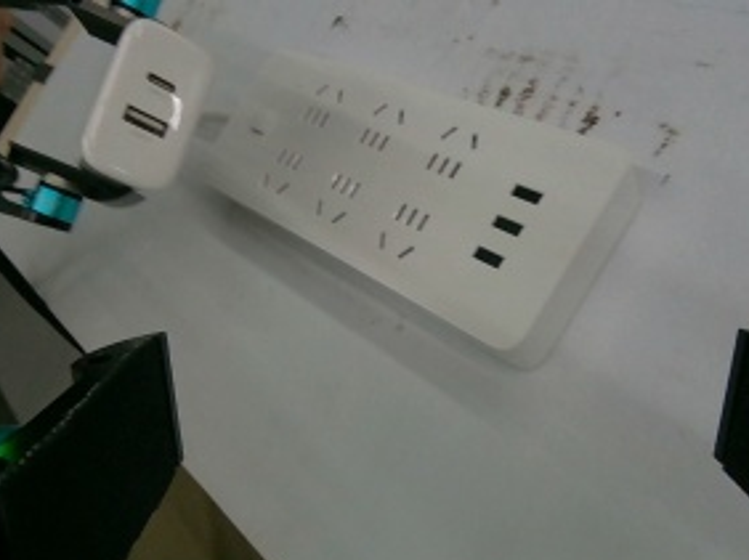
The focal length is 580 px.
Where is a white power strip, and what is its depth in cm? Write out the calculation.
Location: (474, 205)
Edge pixels: (367, 275), (469, 103)
Span in pixels = sqrt((469 - 367)^2 + (275 - 103)^2) = 200 px
Real span: about 8.4 cm
Distance from the camera = focal length * real span / span in pixels = 580 * 8.4 / 200 = 24.4 cm
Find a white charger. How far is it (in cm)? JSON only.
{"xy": [155, 83], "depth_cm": 16.7}
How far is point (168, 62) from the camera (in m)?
0.17
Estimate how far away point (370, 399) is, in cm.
25.7
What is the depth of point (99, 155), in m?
0.17
